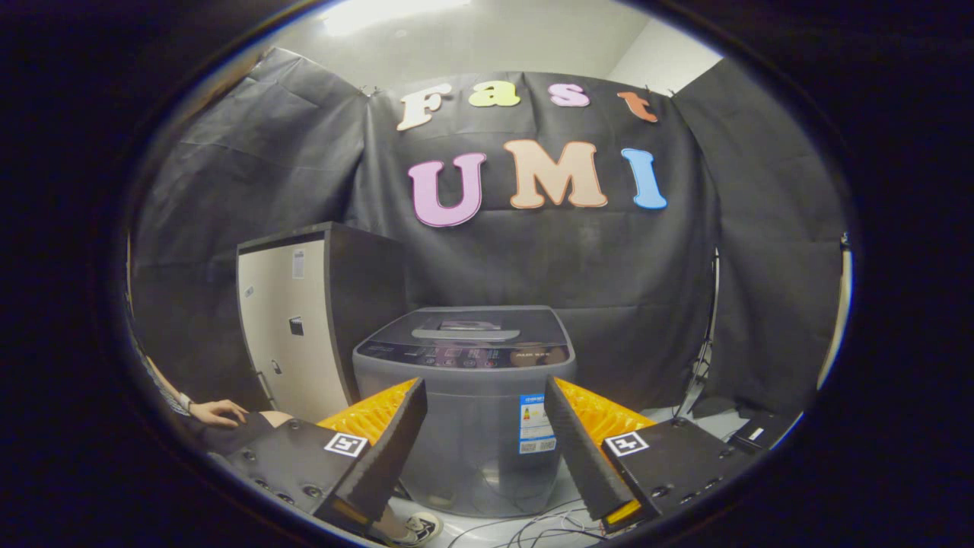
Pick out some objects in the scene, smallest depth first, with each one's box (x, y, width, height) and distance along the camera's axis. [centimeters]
1. gray washing machine: [353, 306, 223, 212]; 37.8 cm
2. colorful letter: [622, 148, 45, 61]; 73.2 cm
3. colorful letter: [504, 139, 103, 70]; 73.5 cm
4. black curtain: [348, 72, 369, 337]; 77.3 cm
5. colorful letter: [408, 153, 77, 74]; 84.2 cm

